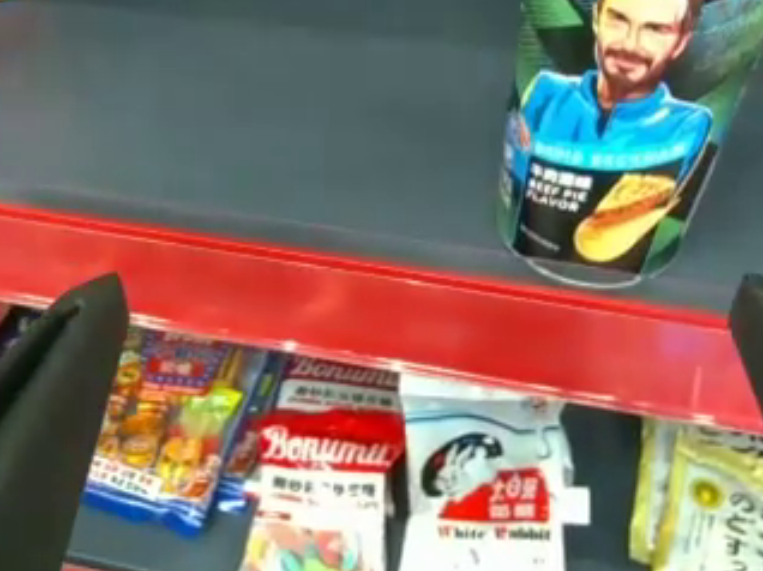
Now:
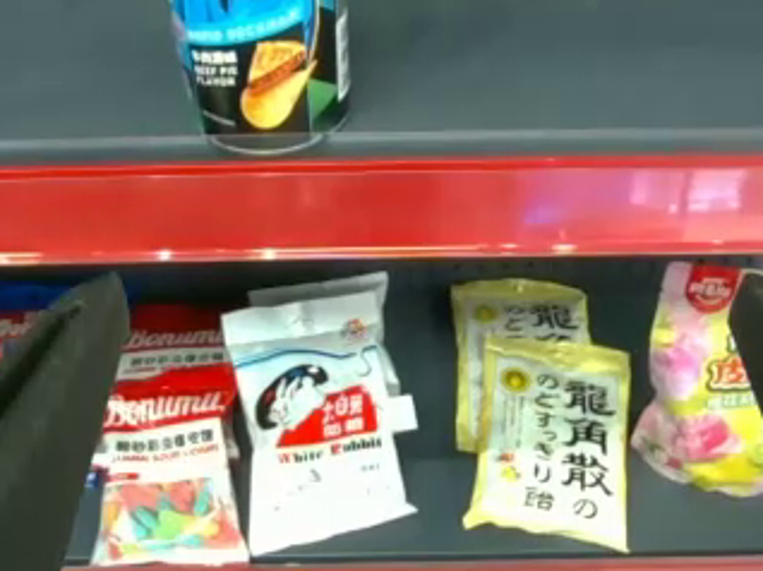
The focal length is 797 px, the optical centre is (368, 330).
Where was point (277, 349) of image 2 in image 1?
[452, 409]
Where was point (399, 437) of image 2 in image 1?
[569, 533]
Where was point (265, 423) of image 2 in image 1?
[429, 489]
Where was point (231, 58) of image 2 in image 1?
[584, 184]
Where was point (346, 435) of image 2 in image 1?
[514, 520]
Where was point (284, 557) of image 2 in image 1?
out of view
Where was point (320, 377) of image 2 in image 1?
[494, 450]
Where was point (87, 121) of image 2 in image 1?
[374, 204]
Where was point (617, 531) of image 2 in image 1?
out of view
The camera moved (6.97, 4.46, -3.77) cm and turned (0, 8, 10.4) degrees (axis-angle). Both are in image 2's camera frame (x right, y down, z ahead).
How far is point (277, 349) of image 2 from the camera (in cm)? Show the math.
Same point in image 1: (452, 409)
Lens distortion: small
Corrected for the turn = (452, 409) rotated by (0, -8, -10.4) degrees = (354, 402)
Shift in x = 354 - 277 = 77 px
Pixels from centre = 354 - 368 = -14 px
Depth = (focal length × move right - pixels from centre × move ahead) / shift = (797 × 6.97 - (-14) × (-3.77)) / 77 = (5555.09 - 52.78) / 77 = 5502.31 / 77 = 71.5 cm
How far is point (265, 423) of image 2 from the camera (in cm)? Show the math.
Same point in image 1: (429, 489)
Lens distortion: small
Corrected for the turn = (429, 489) rotated by (0, -8, -10.4) degrees = (346, 485)
Shift in x = 346 - 265 = 81 px
Pixels from centre = 346 - 368 = -22 px
Depth = (focal length × move right - pixels from centre × move ahead) / shift = (797 × 6.97 - (-22) × (-3.77)) / 81 = (5555.09 - 82.94) / 81 = 5472.15 / 81 = 67.6 cm
